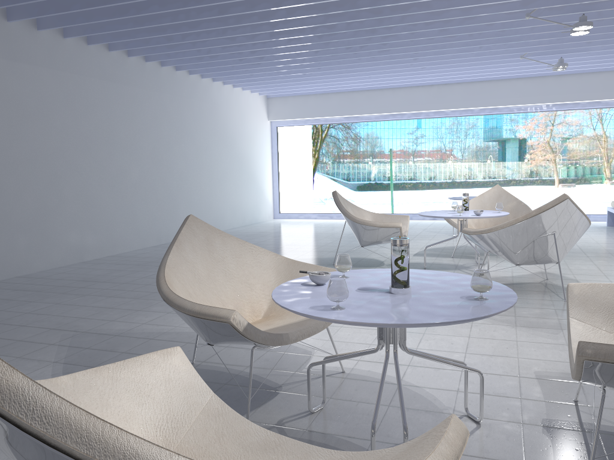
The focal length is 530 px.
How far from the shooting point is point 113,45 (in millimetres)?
6364

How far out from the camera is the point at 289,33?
595 cm

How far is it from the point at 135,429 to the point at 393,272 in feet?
3.08

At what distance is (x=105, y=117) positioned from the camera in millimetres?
6365

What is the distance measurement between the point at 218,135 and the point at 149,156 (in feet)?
6.33

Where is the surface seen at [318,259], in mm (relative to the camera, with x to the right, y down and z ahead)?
(122, 319, 5826)

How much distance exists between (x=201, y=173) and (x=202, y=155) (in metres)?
0.29

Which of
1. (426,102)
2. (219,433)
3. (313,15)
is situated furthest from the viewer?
(426,102)

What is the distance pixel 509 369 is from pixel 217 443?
1702 mm

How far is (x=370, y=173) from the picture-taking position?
11911mm

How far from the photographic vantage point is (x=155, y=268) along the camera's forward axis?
5.48 m

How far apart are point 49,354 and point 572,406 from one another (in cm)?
257

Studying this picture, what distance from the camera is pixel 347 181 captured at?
12.1 m

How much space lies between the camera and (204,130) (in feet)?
27.7

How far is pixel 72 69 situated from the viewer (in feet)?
19.2

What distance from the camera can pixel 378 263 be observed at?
547cm

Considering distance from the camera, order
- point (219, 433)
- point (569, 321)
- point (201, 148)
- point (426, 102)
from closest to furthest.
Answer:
point (219, 433), point (569, 321), point (201, 148), point (426, 102)

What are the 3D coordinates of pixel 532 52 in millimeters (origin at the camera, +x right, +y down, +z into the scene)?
(3108, -2447, 7320)

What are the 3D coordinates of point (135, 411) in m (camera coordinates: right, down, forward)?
(-0.42, 0.44, 1.29)

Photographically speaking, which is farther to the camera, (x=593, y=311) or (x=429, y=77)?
(x=429, y=77)

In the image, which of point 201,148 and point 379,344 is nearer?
point 379,344

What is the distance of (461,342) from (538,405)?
81 cm

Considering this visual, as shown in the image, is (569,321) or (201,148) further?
(201,148)
